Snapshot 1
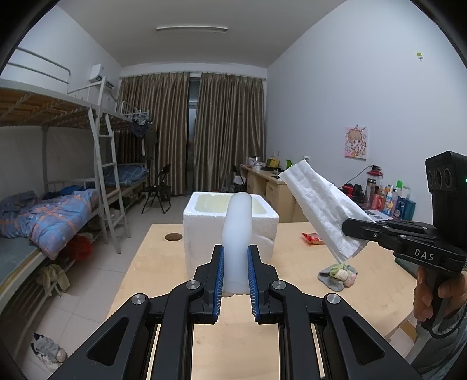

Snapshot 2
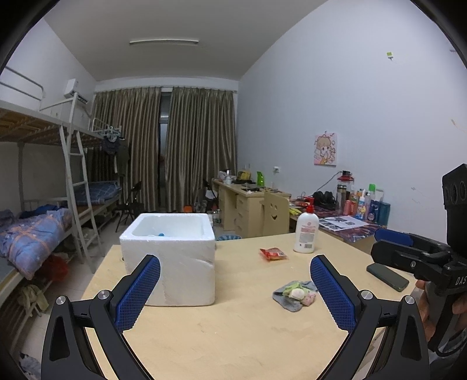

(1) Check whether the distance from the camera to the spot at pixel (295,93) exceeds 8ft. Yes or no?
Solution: no
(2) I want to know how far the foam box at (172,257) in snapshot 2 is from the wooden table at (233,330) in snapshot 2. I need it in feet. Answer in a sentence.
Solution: I'd say 0.6ft.
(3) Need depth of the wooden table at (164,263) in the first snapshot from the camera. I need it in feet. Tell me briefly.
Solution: Maybe 1.3ft.
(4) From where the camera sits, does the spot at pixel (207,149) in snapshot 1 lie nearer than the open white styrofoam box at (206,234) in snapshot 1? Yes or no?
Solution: no
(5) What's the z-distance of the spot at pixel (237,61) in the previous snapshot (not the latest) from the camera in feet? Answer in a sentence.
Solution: I'd say 9.8ft.
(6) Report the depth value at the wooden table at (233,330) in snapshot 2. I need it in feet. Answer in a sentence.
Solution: It's about 0.9ft away.
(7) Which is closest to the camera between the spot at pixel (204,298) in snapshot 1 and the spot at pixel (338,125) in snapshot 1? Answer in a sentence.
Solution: That's the spot at pixel (204,298) in snapshot 1.
